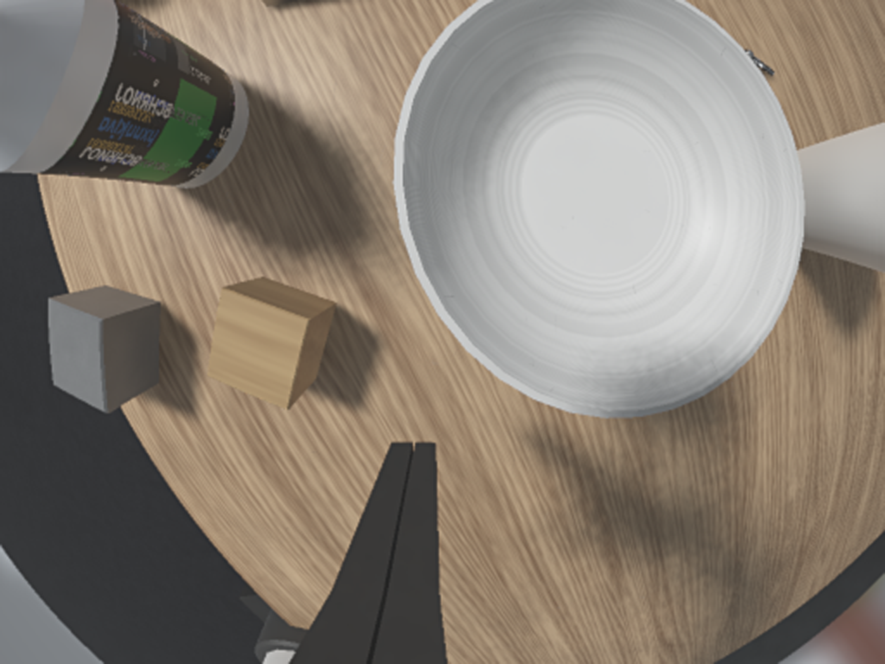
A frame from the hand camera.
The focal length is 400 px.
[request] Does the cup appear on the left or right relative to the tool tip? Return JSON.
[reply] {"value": "right"}
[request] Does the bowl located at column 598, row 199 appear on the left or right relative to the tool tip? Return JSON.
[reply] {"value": "right"}
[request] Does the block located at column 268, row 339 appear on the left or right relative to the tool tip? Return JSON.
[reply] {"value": "left"}
